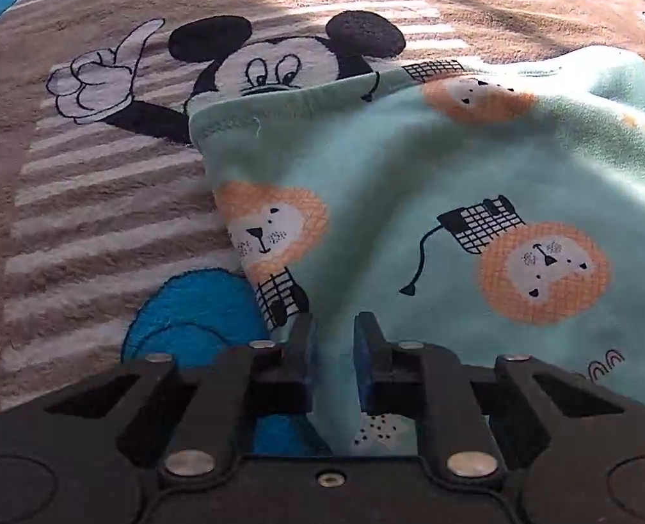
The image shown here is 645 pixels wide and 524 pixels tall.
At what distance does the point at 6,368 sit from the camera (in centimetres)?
15.5

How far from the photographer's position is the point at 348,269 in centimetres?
18.2

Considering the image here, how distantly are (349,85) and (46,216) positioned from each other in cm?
16.8

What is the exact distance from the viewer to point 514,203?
210 mm

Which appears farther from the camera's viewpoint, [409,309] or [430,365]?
[409,309]

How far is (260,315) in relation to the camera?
0.18m

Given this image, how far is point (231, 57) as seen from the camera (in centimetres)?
28.5

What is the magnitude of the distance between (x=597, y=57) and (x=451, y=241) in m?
0.21

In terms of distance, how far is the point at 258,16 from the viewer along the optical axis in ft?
1.04

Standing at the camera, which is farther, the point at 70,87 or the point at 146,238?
the point at 70,87

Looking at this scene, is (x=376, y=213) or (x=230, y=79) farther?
(x=230, y=79)

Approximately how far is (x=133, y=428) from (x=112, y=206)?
15.9 cm

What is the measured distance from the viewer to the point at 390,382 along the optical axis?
9.6cm

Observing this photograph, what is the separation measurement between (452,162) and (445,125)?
2.4 centimetres

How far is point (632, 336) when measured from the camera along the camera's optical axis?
0.17 meters

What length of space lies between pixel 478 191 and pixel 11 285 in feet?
0.71

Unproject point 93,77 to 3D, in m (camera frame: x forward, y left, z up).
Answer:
(0.272, 0.153, 0.118)

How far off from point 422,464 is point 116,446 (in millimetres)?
46

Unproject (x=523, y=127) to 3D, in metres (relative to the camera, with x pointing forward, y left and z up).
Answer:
(0.235, -0.109, 0.071)

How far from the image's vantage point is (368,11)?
0.33 m

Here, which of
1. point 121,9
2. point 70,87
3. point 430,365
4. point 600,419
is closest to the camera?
point 600,419

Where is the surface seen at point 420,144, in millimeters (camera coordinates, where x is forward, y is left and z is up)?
(224, -48, 57)

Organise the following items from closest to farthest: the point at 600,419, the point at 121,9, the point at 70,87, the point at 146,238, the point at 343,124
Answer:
the point at 600,419, the point at 146,238, the point at 343,124, the point at 70,87, the point at 121,9
